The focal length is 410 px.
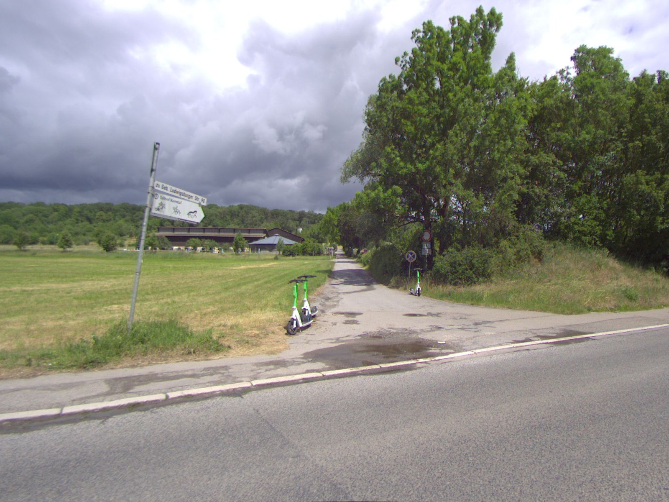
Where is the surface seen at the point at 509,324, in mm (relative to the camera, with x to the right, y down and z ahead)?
(4188, 1695, 9605)

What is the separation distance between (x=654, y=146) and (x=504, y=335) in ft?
51.1

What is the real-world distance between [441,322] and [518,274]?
8.18 m

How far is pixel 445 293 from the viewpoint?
1633 cm

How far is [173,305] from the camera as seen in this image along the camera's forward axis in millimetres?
12420

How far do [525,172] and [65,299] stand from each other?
65.8 feet

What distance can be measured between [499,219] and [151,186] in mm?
15256

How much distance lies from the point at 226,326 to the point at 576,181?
20.2 m

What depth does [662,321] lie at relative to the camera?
34.5 ft

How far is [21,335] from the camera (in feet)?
26.9

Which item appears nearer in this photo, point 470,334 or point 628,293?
point 470,334

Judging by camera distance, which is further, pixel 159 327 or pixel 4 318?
pixel 4 318

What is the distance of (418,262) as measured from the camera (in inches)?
887

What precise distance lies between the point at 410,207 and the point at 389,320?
1613 cm

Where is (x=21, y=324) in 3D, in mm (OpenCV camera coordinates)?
(-6755, 1535, 9308)

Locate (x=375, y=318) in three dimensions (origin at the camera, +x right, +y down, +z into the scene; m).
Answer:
(1.07, 1.69, 10.69)

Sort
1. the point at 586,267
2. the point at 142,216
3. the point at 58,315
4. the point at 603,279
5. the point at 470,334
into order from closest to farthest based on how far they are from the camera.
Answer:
the point at 142,216
the point at 470,334
the point at 58,315
the point at 603,279
the point at 586,267

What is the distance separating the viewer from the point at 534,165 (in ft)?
62.1

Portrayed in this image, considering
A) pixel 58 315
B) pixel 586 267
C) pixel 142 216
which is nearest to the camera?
pixel 142 216

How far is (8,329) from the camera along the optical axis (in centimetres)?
861

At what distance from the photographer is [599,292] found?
549 inches

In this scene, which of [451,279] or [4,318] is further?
[451,279]

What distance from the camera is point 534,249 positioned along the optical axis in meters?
18.2
